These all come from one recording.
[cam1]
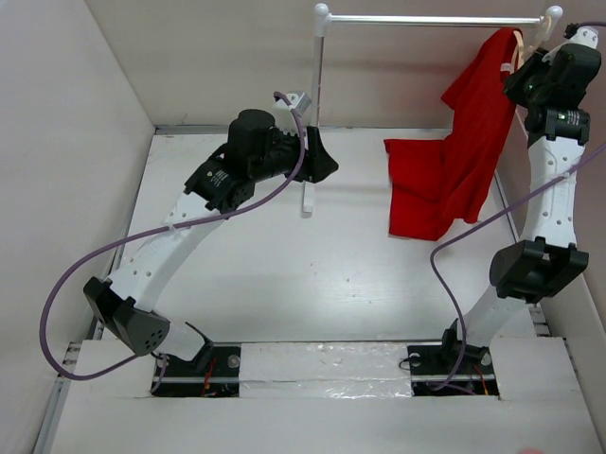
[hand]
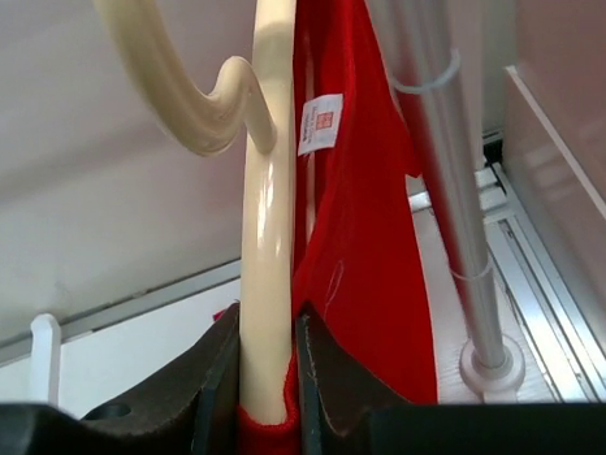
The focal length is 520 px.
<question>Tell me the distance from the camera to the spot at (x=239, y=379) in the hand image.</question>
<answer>The distance from the camera to the spot at (x=239, y=379) in the hand image comes out to 0.110 m.</answer>
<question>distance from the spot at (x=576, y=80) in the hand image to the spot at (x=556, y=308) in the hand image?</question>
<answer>The actual distance between the spot at (x=576, y=80) in the hand image and the spot at (x=556, y=308) in the hand image is close to 0.236 m.</answer>
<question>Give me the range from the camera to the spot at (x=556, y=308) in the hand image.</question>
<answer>The range from the camera to the spot at (x=556, y=308) in the hand image is 0.509 m.</answer>
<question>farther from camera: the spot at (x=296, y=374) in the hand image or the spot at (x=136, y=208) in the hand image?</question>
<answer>Between the spot at (x=296, y=374) in the hand image and the spot at (x=136, y=208) in the hand image, the object deeper in the scene is the spot at (x=136, y=208) in the hand image.</answer>
